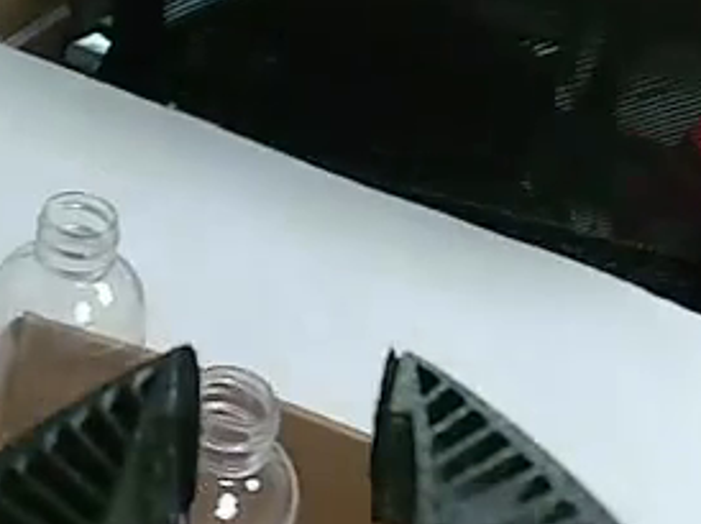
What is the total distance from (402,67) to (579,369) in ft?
0.84

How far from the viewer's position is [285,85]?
0.71 m

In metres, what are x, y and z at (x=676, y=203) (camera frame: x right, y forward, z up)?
(0.184, 0.667, 0.034)

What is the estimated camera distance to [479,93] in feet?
2.14

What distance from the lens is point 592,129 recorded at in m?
0.65

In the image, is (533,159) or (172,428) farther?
(533,159)

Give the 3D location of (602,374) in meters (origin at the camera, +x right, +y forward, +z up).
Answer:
(0.098, 0.462, -0.044)

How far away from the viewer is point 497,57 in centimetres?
62.9

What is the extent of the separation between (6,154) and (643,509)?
0.926 feet

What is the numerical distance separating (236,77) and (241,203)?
25.2 cm

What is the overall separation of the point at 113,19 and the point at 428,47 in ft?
0.76

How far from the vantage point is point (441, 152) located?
695 mm

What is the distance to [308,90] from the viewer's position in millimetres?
704

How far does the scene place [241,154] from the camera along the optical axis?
0.52 m

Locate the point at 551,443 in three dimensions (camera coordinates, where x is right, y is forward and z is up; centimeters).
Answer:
(7.1, 42.1, -6.4)

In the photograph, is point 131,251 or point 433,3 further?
point 433,3

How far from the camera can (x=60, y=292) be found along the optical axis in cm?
26.4

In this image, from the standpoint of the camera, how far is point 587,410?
441 mm

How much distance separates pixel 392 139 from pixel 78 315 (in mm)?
455

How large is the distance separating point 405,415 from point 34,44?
4.813ft

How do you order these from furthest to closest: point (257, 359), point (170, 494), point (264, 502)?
point (257, 359) → point (264, 502) → point (170, 494)

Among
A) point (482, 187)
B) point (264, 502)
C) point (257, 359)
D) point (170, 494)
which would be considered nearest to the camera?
point (170, 494)
